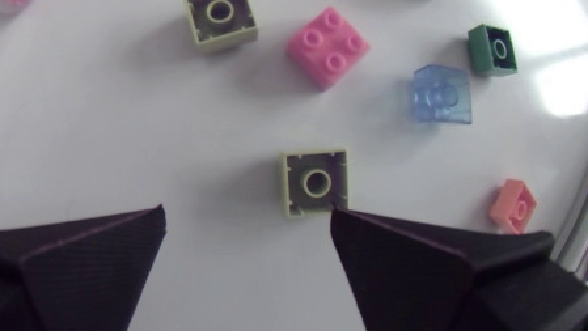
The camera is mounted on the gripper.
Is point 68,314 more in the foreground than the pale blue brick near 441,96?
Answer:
yes
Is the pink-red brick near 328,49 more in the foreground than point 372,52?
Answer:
yes
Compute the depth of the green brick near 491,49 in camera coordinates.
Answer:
15.7 centimeters
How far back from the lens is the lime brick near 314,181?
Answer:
14.4 centimeters
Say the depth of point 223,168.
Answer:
15.5 centimeters
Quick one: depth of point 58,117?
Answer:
13.7 centimeters
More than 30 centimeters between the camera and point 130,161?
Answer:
no
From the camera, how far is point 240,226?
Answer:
15.9 centimeters
